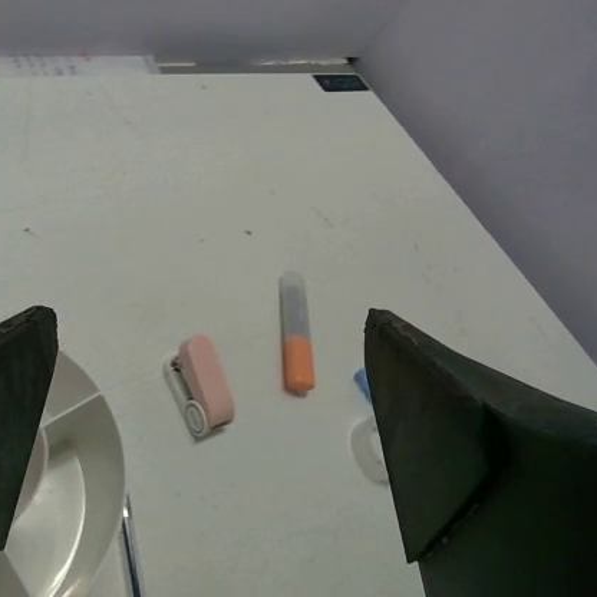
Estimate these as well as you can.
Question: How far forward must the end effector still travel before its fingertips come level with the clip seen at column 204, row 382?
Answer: 0.098 meters.

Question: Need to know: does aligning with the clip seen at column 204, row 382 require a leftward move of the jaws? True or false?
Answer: True.

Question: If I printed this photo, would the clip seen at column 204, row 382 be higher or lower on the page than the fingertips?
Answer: Lower.

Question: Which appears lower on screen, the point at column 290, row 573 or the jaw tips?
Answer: The point at column 290, row 573.

